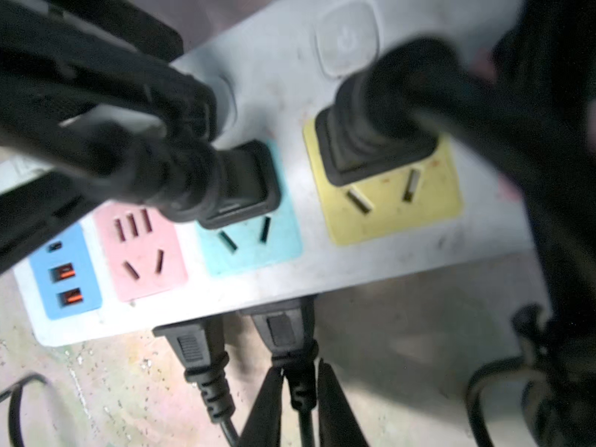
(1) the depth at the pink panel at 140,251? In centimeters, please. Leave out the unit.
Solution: 8.9
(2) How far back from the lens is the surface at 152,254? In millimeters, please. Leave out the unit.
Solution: 88
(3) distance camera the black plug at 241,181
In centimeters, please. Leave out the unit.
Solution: 6.8
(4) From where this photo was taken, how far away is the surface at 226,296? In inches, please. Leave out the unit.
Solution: 3.3
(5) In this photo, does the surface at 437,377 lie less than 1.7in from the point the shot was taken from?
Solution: nope
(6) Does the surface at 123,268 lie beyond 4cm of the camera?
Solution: yep
